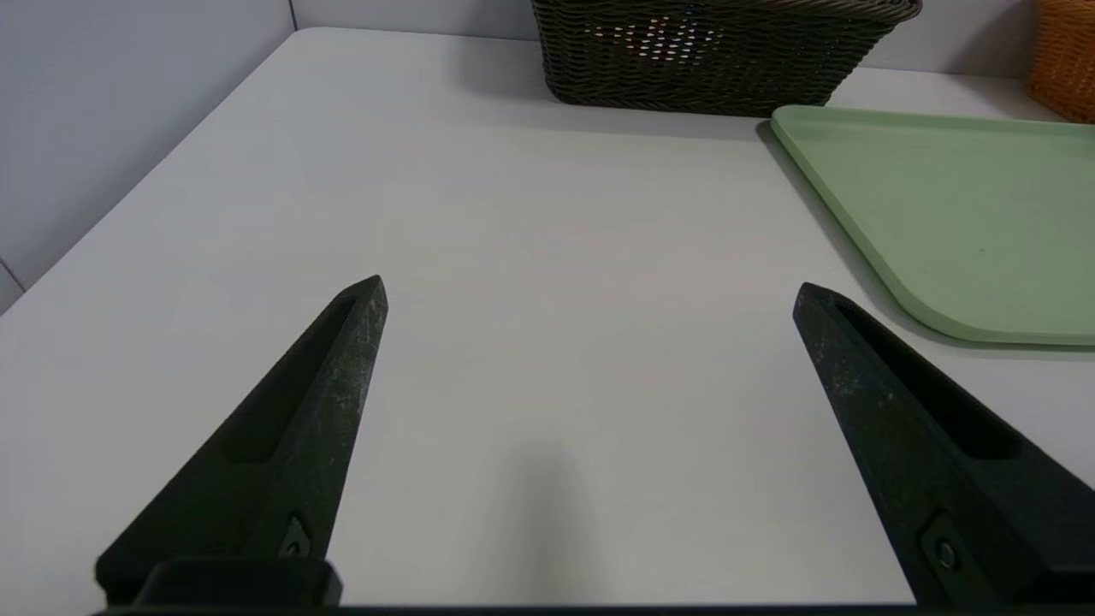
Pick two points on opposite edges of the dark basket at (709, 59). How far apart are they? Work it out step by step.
Real span ~ 24.4 cm
Edge pixels: (542, 59), (862, 59)
Span in the image = 862 - 542 = 320 px
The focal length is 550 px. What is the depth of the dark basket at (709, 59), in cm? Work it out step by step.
Depth = focal length * real span / span in the image = 550 * 24.4 / 320 = 41.9 cm
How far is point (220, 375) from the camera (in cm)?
22.3
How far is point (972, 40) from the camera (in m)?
0.561
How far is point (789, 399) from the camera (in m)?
0.235
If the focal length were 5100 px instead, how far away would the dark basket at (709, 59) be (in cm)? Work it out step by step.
Depth = focal length * real span / span in the image = 5100 * 24.4 / 320 = 388.9 cm
